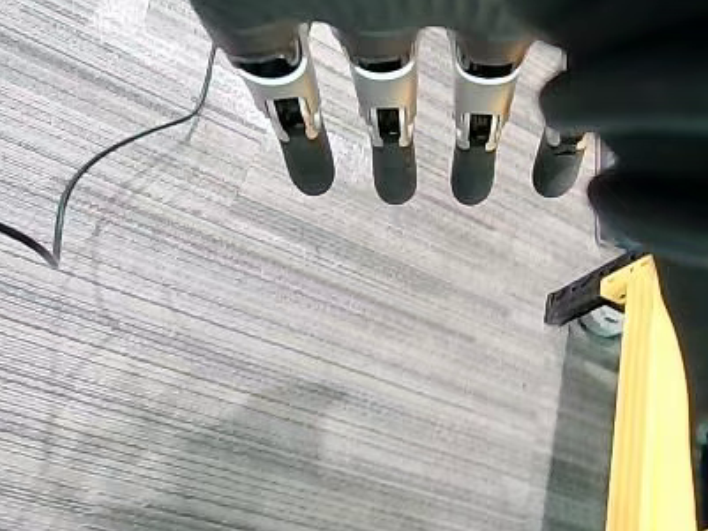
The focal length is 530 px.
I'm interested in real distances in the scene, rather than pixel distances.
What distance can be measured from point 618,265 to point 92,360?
23.40 inches

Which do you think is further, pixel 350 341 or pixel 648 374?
pixel 350 341

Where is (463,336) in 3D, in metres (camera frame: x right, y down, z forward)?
(0.146, 0.093, 0.693)

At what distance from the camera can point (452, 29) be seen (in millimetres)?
83

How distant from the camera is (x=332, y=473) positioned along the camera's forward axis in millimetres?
590

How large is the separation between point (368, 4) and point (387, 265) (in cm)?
62.4

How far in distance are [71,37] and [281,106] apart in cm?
66.6

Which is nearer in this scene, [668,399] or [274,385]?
[668,399]

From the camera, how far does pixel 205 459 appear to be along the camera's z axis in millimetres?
565

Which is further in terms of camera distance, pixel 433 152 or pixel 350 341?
pixel 433 152

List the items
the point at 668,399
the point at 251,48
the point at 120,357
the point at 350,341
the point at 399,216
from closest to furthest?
the point at 251,48
the point at 668,399
the point at 120,357
the point at 350,341
the point at 399,216

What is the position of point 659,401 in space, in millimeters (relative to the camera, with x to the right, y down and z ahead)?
(311, 139, 501)

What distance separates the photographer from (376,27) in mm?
83

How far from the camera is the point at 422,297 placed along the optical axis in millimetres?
698

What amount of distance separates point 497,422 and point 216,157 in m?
0.48

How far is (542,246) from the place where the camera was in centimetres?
79.0

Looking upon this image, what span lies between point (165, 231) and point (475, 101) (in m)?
0.55

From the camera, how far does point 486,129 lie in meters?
0.16

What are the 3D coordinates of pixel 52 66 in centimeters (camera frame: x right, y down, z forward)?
(-33.0, -22.2, 67.4)

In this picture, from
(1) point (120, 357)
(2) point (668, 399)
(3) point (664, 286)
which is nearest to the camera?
(3) point (664, 286)

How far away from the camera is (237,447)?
57.6 cm

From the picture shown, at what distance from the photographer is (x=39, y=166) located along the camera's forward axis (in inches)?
24.74

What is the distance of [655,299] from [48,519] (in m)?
0.63
